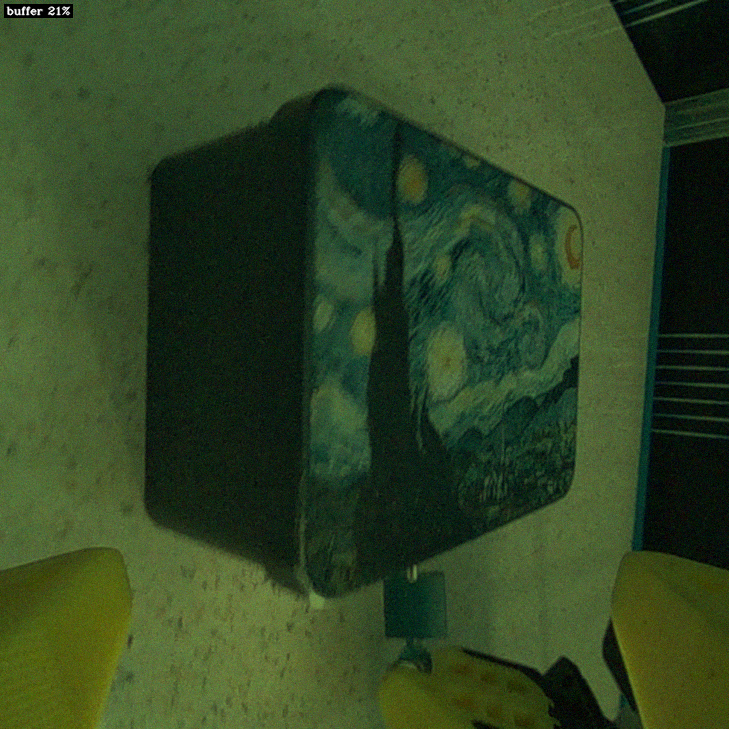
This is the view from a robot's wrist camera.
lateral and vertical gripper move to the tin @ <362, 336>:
Left: 2 millimeters; up: 10 millimeters
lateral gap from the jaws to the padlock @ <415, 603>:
Right: 18 millimeters
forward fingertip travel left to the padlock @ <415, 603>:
94 millimeters
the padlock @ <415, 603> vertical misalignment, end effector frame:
Down: 114 millimeters
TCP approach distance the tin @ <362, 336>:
72 millimeters
